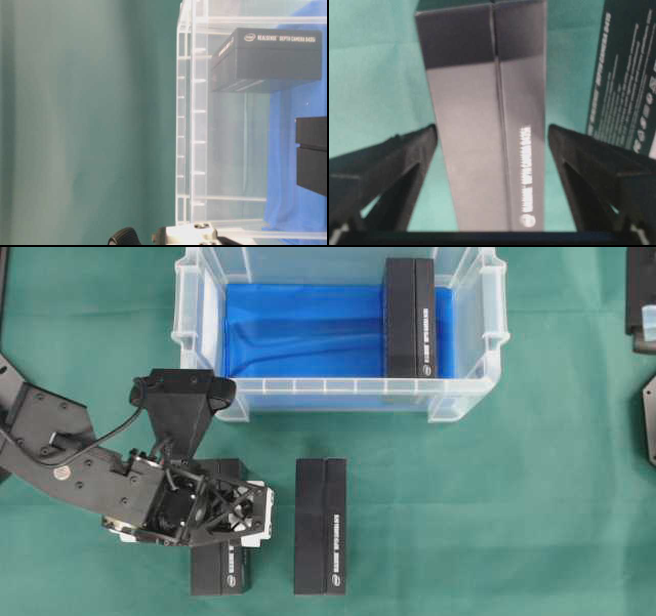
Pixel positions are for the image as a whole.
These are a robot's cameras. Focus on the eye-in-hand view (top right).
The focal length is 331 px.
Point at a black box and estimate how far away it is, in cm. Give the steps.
Location: (487, 117)
Edge pixels: (435, 115), (544, 115)
Span in the image = 544 − 435 = 109 px
Real span ≈ 5.2 cm
Distance from the camera = focal length × real span / span in the image = 331 × 5.2 / 109 = 15.8 cm
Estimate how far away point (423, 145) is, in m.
0.153
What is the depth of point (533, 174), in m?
0.178
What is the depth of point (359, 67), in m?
0.233
